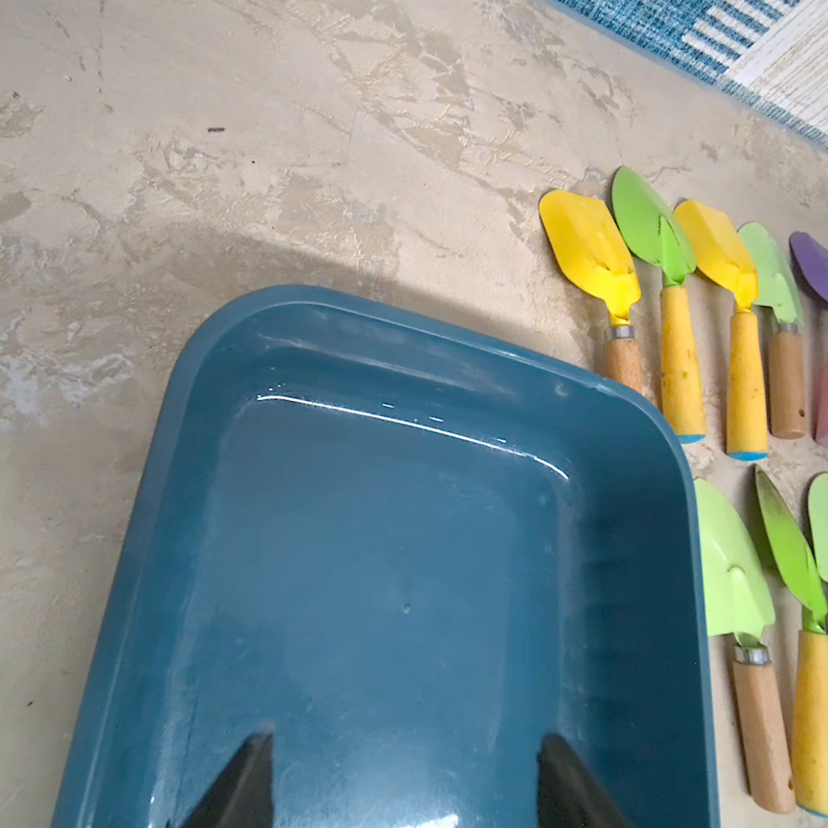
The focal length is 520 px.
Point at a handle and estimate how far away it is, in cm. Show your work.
Position in the image: (679, 342)
Edge pixels: (669, 285), (687, 443)
Size in pixels = √((687 - 669)² + (443 - 285)²) = 159 px
True size ≈ 10.5 cm
Depth = focal length · true size / size in pixels = 520 · 10.5 / 159 = 34.3 cm
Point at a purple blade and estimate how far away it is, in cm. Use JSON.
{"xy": [819, 267], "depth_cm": 46.5}
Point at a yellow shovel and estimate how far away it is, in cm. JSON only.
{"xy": [590, 250], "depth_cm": 32.7}
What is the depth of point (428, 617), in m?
0.256
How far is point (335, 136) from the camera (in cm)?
28.9
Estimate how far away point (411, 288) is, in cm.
28.9
